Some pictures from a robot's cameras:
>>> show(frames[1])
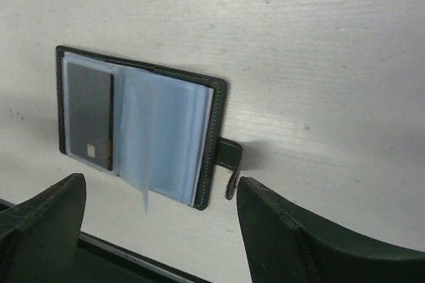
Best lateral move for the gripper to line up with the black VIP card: left.
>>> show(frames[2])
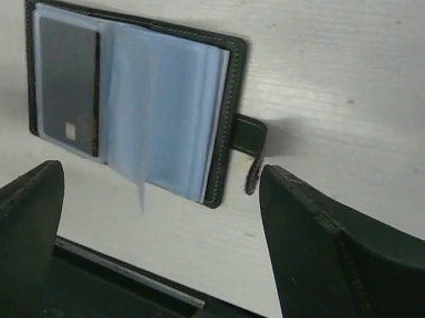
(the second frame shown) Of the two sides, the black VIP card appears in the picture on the left.
